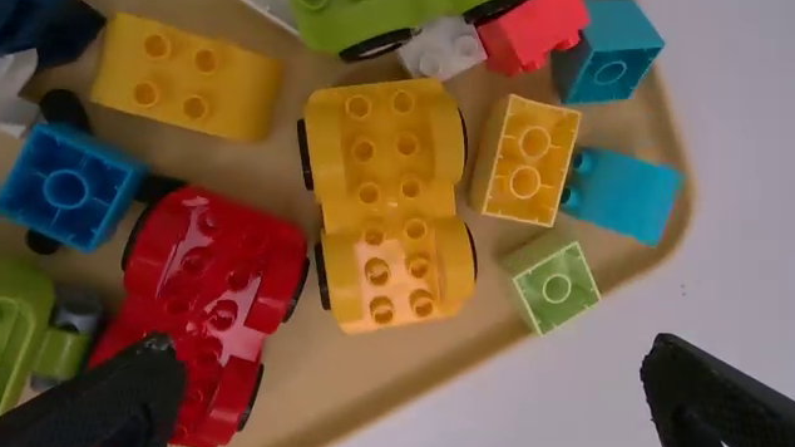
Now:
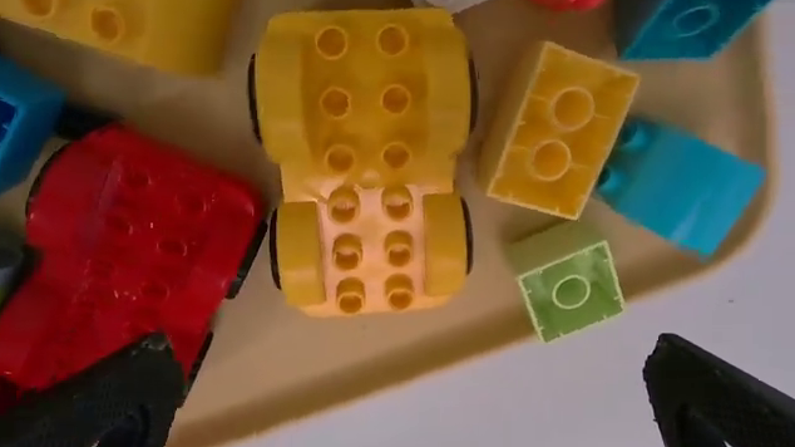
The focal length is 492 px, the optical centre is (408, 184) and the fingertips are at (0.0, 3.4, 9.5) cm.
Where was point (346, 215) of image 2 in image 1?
[376, 239]
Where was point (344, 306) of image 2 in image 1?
[378, 319]
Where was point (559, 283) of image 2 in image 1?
[546, 281]
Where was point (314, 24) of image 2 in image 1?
[343, 95]
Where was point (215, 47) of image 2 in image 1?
[265, 119]
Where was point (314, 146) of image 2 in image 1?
[350, 185]
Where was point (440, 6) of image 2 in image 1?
[432, 77]
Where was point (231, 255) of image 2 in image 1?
[285, 284]
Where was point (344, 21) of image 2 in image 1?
[365, 91]
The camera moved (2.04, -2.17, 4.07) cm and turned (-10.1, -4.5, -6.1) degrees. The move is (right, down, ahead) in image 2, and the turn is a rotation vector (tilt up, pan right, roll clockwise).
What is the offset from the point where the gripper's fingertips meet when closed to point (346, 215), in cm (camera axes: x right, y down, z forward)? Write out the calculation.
Same point in image 1: (376, 239)
Lens distortion: small
Without the rotation = (376, 239) rotated by (10.1, 4.5, 6.1) degrees = (414, 150)
Shift in x = 414 - 346 = 68 px
Pixels from centre = 414 - 408 = 6 px
Depth = (focal length * move right - pixels from centre * move ahead) / shift = (492 * 2.04 - 6 * 4.07) / 68 = (1003.68 - 24.42) / 68 = 979.26 / 68 = 14.4 cm
Right of the camera = (x - centre x) * depth / focal length = (346 - 408) * 14.4 / 492 = -1.8 cm
Down from the camera = (y - centre y) * depth / focal length = (215 - 184) * 14.4 / 492 = 0.9 cm
From the fingertips = (right, down, depth) - fingertips = (-1.8, 0.9, 14.4) - (0.0, 3.4, 9.5) = (-1.8, -2.5, 4.9) cm
Would closing now pinch that exact spot? no
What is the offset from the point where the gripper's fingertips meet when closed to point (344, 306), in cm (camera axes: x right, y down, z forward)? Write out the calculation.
Same point in image 1: (378, 319)
Lens distortion: small
Without the rotation = (378, 319) rotated by (10.1, 4.5, 6.1) degrees = (408, 227)
Shift in y = 227 - 306 = -79 px
Pixels from centre = 227 - 184 = 43 px
Depth = (focal length * move down - pixels from centre * move ahead) / shift = (492 * (-2.17) - 43 * 4.07) / (-79) = (-1067.64 - 175.01) / (-79) = -1242.65 / (-79) = 15.7 cm
Right of the camera = (x - centre x) * depth / focal length = (344 - 408) * 15.7 / 492 = -2.0 cm
Down from the camera = (y - centre y) * depth / focal length = (306 - 184) * 15.7 / 492 = 3.9 cm
From the fingertips = (right, down, depth) - fingertips = (-2.0, 3.9, 15.7) - (0.0, 3.4, 9.5) = (-2.0, 0.5, 6.2) cm
Would closing now pinch that exact spot? no
